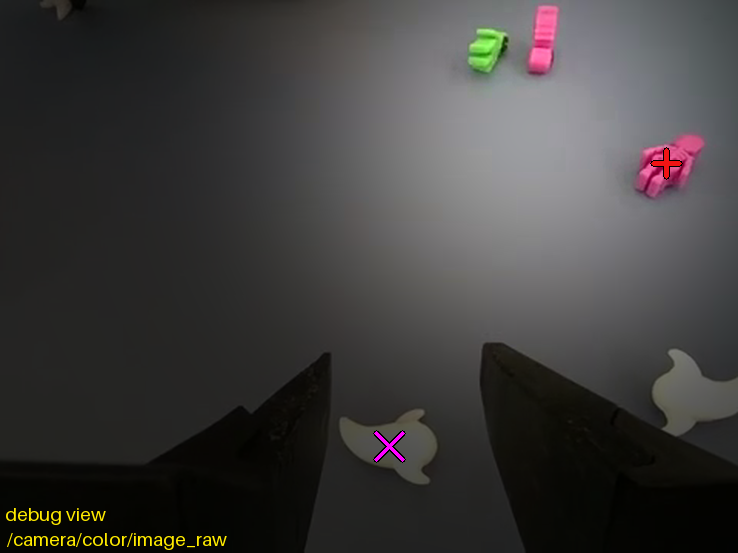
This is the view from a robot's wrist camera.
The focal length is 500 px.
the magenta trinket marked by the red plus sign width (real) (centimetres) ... 1.9
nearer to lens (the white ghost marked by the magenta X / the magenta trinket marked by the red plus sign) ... white ghost
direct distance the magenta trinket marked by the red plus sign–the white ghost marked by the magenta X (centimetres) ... 16.4
